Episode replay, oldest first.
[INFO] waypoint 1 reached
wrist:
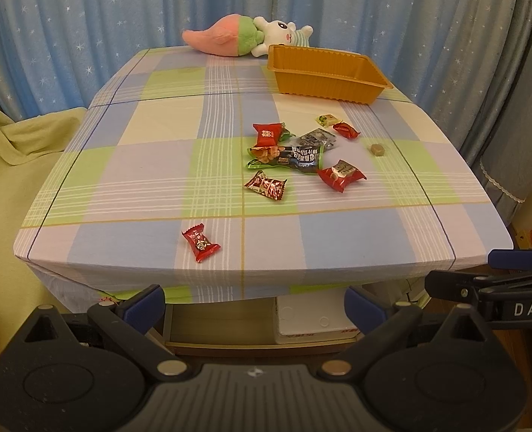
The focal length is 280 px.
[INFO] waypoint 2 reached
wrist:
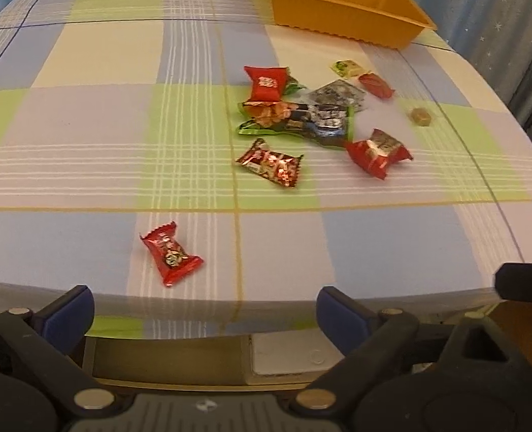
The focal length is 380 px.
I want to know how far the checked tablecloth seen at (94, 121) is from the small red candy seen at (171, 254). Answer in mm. 179 millimetres
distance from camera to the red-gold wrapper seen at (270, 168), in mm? 321 millimetres
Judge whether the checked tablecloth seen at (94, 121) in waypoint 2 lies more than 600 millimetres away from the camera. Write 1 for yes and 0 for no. 0
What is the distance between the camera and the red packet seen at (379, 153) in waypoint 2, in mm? 336 millimetres
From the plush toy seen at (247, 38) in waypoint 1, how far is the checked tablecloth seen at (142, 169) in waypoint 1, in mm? 521 millimetres
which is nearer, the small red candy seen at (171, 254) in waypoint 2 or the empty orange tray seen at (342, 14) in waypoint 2 The small red candy
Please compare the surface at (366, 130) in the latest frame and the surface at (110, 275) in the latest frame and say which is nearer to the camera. The surface at (110, 275) in the latest frame
